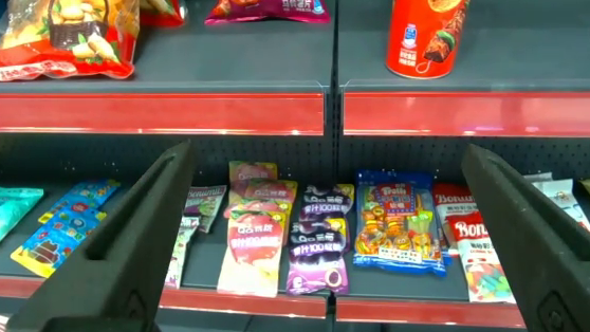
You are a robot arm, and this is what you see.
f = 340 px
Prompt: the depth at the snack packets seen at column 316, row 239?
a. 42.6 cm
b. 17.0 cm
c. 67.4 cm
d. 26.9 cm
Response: c.

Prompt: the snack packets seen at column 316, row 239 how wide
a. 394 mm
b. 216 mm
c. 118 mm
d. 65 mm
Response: c.

